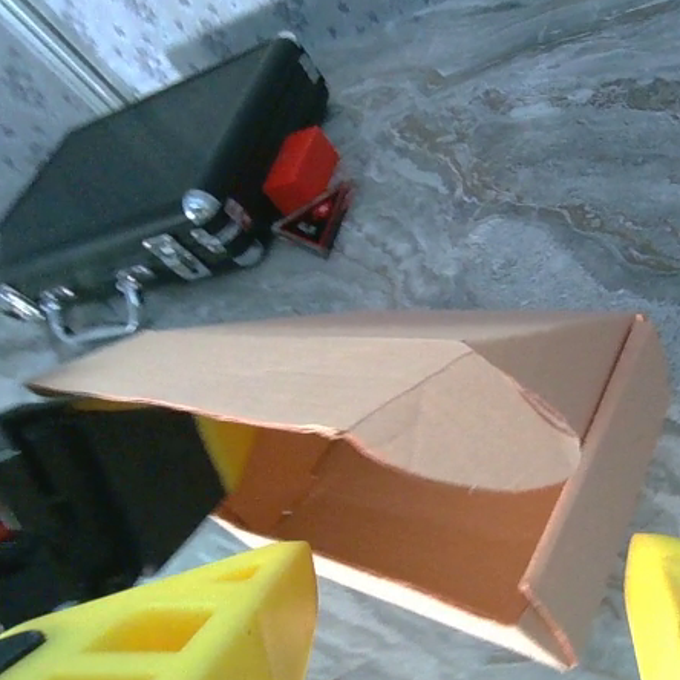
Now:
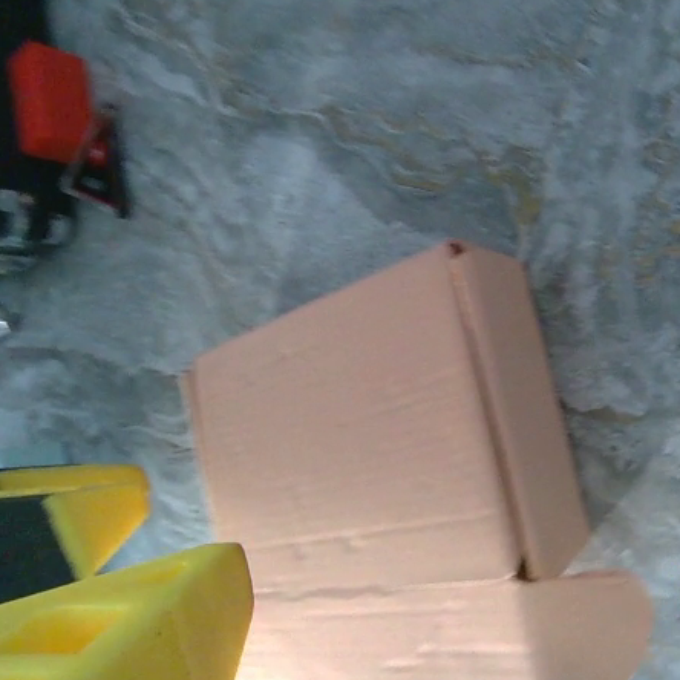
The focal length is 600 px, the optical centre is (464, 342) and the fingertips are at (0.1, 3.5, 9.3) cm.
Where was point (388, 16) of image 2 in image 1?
[648, 158]
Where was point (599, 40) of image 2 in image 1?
out of view
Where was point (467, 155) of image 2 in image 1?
out of view
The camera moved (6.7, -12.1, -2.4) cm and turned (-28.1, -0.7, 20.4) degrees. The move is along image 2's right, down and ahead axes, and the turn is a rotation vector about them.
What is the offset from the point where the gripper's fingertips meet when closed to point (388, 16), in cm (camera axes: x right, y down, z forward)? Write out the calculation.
Same point in image 1: (648, 158)
Lens distortion: small
With the camera's turn undone = (648, 158) rotated by (28.1, 0.7, -20.4) degrees = (557, -345)
Shift in y = -345 - 16 = -361 px
Pixels from centre = -345 - 342 = -687 px
Depth = (focal length · move down - pixels from centre · move ahead) / shift = (600 · (-12.1) - (-687) · (-2.4)) / (-361) = (-7260 - 1648.8) / (-361) = -8908.8 / (-361) = 24.7 cm
Right of the camera ≈ -3.2 cm
Down from the camera ≈ -13.6 cm
From the fingertips = (right, down, depth) - fingertips = (-3.2, -13.6, 24.7) - (0.1, 3.5, 9.3) = (-3.3, -17.1, 15.4) cm
Would closing now pinch that exact spot? no
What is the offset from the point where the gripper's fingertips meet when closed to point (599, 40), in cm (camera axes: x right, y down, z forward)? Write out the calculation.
Same point in image 1: out of view, so can't triangulate
Depth by eye ≈ 20.0 cm
Right of the camera = (x - centre x) · depth / focal length = (599 - 464) · 20.0 / 600 = 4.5 cm
Down from the camera = (y - centre y) · depth / focal length = (40 - 342) · 20.0 / 600 = -10.1 cm
From the fingertips = (right, down, depth) - fingertips = (4.5, -10.1, 20.0) - (0.1, 3.5, 9.3) = (4.4, -13.6, 10.7) cm
Would closing now pinch that exact spot? no
